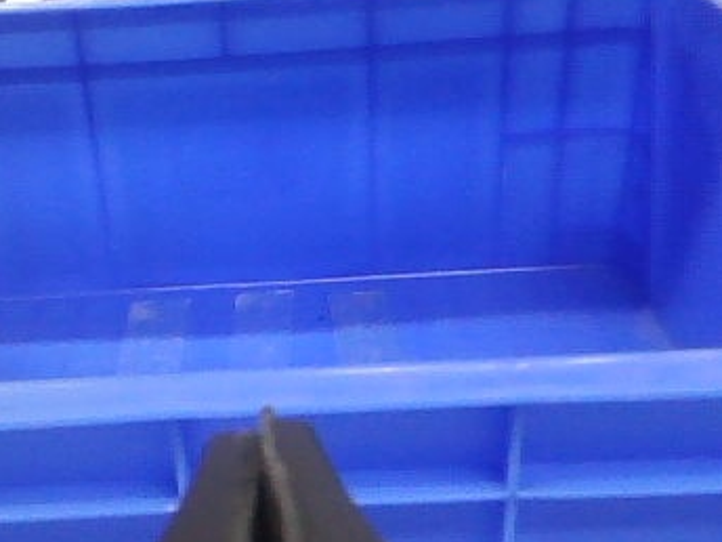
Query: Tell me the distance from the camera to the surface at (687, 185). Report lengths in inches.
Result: 18.2
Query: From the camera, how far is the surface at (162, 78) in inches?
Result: 18.9
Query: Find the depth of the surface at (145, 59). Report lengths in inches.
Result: 18.7
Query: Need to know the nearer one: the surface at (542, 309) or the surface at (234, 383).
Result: surface at (234, 383)
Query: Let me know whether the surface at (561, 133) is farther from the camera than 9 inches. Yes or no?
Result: Yes.
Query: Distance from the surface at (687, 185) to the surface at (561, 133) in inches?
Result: 2.9
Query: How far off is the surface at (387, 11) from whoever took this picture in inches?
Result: 18.7
